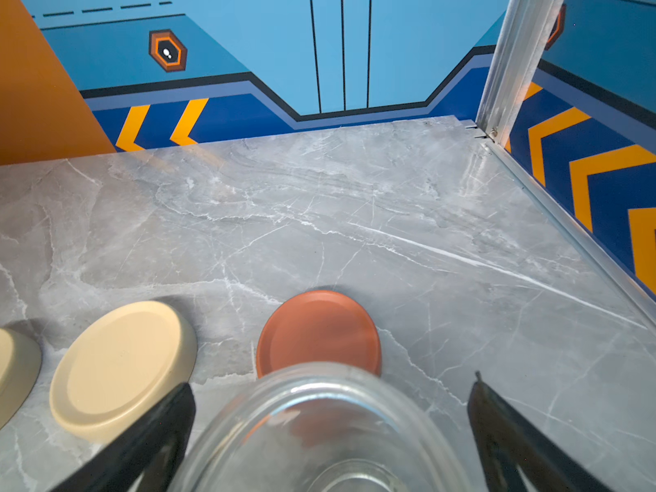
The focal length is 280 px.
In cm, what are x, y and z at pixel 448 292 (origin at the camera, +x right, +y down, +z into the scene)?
(9.8, 3.5, 22.3)

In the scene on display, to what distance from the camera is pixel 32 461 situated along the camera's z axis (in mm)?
169

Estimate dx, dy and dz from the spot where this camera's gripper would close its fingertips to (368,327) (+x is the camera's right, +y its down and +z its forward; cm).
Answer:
(2.6, 0.3, 9.2)

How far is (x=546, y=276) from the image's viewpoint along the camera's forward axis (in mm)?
226

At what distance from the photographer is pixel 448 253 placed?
0.815 feet

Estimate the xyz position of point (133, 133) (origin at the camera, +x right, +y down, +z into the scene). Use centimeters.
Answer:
(-29.4, -15.9, 41.7)

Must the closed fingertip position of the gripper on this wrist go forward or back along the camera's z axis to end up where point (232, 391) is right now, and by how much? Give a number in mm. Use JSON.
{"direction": "forward", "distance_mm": 90}

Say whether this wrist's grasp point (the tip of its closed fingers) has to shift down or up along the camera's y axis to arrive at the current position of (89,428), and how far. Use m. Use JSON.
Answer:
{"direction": "down", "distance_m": 0.049}

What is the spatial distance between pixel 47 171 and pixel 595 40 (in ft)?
2.251

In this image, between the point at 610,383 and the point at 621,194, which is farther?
the point at 621,194

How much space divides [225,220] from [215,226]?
0.039 feet

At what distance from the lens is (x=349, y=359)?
0.179 meters

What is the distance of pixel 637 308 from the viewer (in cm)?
20.2

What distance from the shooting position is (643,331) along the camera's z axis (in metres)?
0.191

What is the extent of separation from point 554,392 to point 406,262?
125 millimetres

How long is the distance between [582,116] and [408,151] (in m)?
0.186

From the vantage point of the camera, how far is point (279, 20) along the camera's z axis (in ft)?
1.141

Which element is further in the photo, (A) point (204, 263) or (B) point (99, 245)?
(B) point (99, 245)

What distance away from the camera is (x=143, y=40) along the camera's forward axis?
0.350 meters

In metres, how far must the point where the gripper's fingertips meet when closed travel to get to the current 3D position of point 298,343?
0.095

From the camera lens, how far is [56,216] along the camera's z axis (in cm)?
32.2

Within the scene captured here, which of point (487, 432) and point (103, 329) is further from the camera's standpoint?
point (103, 329)

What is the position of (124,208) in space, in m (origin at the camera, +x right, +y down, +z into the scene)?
(-0.238, -0.041, 0.324)

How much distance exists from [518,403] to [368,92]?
398 mm

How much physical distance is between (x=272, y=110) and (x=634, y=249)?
45.6 centimetres

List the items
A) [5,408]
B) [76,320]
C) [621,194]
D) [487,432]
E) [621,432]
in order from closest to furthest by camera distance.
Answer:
1. [487,432]
2. [621,432]
3. [5,408]
4. [76,320]
5. [621,194]

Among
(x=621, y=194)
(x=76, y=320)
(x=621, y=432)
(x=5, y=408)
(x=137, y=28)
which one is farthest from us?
(x=137, y=28)
